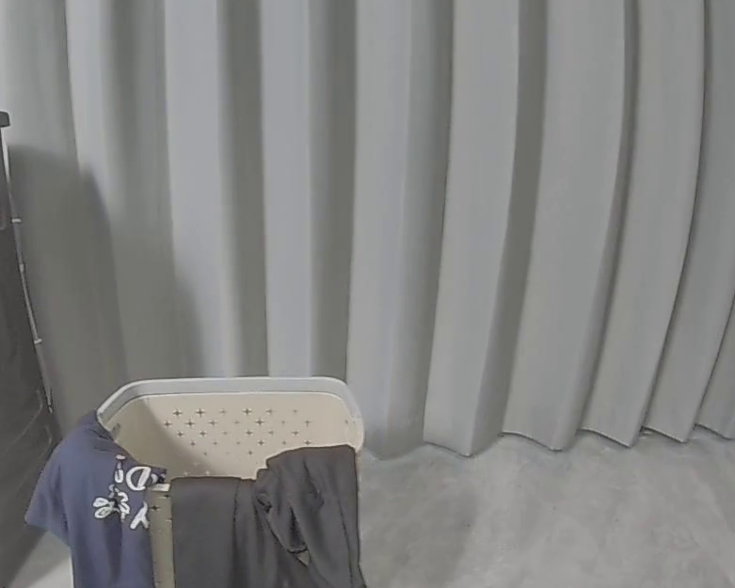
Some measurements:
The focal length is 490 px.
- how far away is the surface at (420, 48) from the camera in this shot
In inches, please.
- 38.2 inches
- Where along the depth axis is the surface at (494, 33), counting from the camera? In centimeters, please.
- 98.7 centimeters
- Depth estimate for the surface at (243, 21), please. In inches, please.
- 36.9 inches
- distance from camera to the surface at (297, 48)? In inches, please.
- 36.9 inches
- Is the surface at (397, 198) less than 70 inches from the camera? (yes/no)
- yes
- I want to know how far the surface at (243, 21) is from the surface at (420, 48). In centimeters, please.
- 35.3 centimeters
